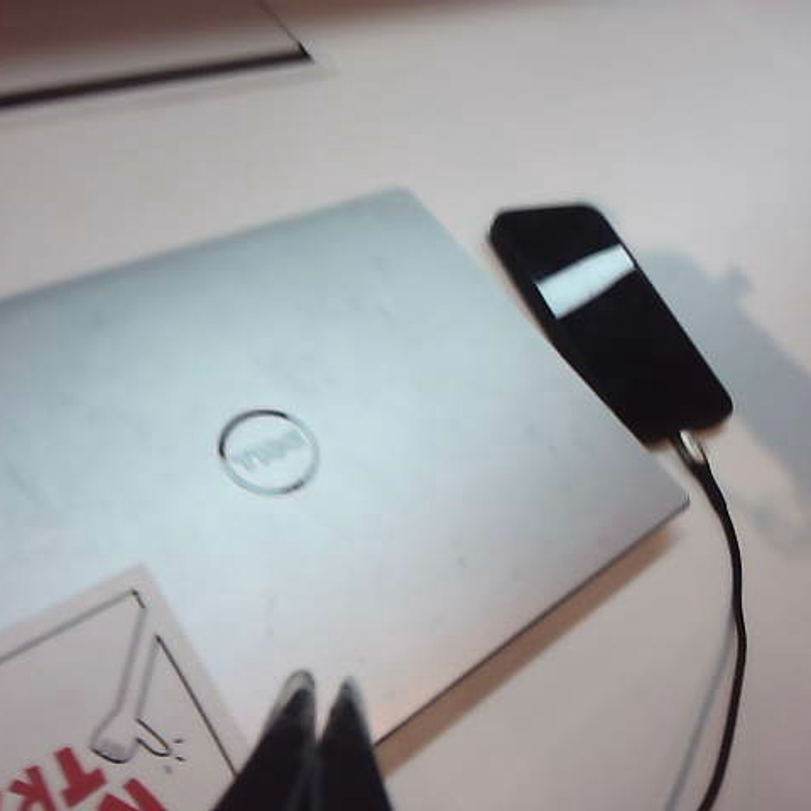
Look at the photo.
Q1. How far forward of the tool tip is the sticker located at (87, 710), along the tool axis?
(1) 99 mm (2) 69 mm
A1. 1

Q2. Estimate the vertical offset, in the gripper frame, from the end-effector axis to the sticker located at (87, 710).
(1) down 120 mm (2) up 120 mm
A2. 1

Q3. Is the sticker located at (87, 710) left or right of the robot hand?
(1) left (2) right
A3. 1

